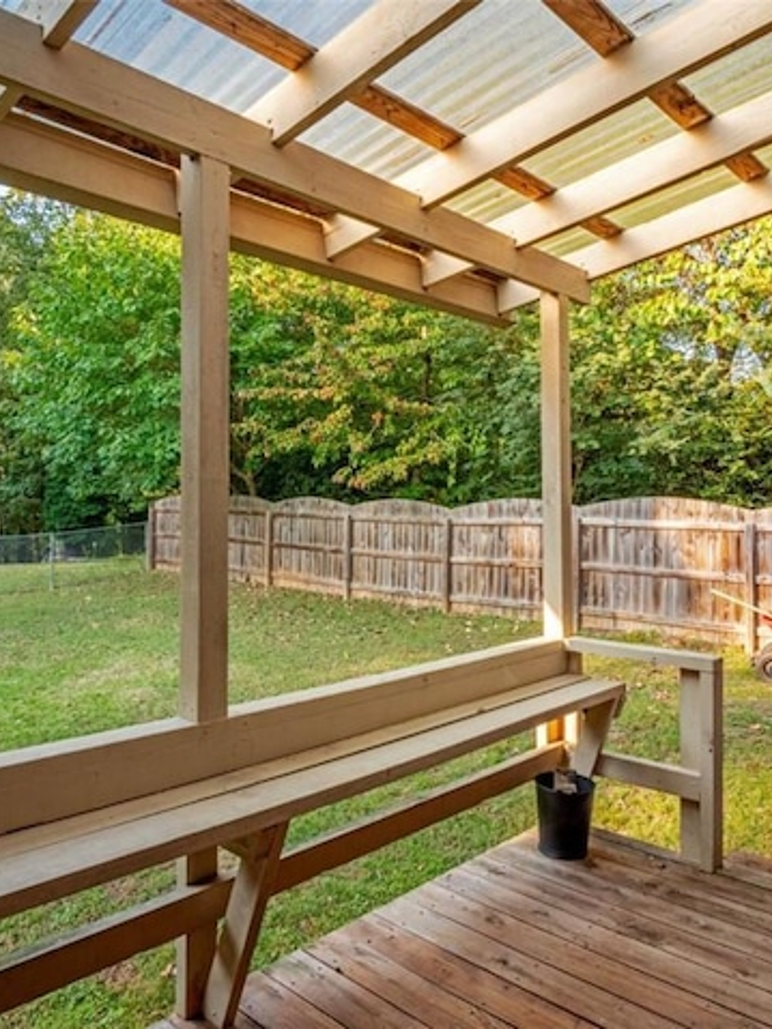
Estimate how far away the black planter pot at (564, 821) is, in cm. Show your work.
Edges: (564, 769), (564, 861)
Actual size ≈ 31.8 cm
Size in the image = 861 - 769 = 92 px
Focal length ≈ 700 px
Distance = focal length · actual size / size in the image = 700 · 31.8 / 92 = 242.0 cm
